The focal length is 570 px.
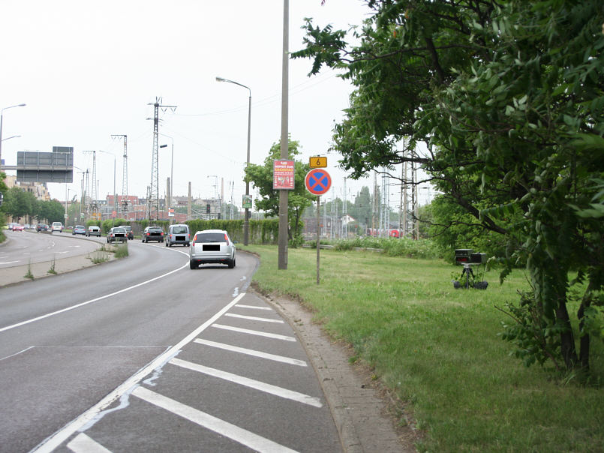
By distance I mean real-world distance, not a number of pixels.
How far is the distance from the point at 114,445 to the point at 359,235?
136ft

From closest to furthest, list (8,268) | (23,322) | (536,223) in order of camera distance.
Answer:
1. (536,223)
2. (23,322)
3. (8,268)

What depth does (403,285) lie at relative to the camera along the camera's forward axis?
49.4 ft

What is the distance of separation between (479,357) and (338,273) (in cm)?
1303

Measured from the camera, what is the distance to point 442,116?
4.29 m

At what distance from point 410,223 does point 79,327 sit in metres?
43.1

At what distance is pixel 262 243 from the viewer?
52288mm

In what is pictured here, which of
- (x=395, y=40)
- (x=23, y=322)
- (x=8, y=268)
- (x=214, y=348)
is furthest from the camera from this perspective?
(x=8, y=268)

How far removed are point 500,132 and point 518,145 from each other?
0.41 ft

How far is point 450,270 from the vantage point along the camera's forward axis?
71.9ft

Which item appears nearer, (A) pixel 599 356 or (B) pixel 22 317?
(A) pixel 599 356

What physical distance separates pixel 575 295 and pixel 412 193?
30506 mm

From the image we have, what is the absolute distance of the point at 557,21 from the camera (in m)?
2.76

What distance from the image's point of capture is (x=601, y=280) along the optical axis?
4.01 metres

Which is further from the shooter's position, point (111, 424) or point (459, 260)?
point (459, 260)

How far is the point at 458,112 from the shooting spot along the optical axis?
3687 millimetres

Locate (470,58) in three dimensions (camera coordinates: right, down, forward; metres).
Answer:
(1.71, -1.72, 5.85)

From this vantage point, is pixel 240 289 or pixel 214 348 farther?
pixel 240 289

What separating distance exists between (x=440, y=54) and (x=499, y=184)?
153 centimetres

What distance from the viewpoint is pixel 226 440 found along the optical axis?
4429mm

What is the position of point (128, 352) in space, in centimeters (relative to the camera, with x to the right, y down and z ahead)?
(-233, 170, 769)

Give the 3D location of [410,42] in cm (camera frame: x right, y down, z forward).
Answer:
(94, -161, 501)

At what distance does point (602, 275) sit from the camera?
396 centimetres
